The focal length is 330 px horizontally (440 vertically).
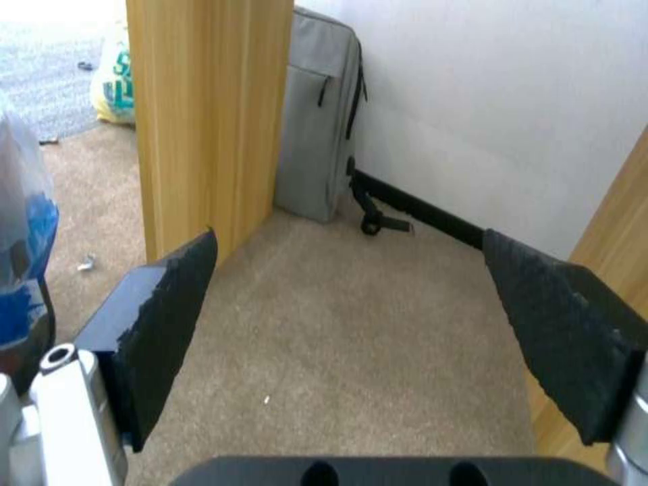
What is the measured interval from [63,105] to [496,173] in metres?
1.299

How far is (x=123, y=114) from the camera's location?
0.965m

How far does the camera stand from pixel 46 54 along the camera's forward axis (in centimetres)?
123.6

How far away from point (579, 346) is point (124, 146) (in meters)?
1.087

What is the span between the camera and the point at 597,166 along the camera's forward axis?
2.635 ft

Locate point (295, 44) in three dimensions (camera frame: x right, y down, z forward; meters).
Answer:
(-0.076, -0.380, 0.839)

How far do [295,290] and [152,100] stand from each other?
1.286 feet

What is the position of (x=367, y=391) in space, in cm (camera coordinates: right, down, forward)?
(7.4, 19.8, 58.1)

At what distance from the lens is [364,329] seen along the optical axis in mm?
676

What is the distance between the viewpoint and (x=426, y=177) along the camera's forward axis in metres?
0.965

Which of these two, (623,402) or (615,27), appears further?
(615,27)

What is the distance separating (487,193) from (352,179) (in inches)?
14.92

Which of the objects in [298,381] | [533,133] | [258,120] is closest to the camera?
[298,381]

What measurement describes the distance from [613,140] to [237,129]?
866mm

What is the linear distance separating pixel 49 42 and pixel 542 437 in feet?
6.146

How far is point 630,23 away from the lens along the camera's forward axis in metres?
0.709

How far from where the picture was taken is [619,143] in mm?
774

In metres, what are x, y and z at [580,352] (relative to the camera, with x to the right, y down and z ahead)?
(0.067, 0.022, 0.085)

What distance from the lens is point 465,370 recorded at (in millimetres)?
660

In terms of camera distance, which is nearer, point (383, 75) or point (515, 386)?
point (515, 386)

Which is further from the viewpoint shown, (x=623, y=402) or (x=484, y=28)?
(x=484, y=28)

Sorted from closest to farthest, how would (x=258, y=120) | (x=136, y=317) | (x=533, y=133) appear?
(x=136, y=317) → (x=258, y=120) → (x=533, y=133)

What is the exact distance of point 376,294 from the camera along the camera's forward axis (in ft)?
2.472
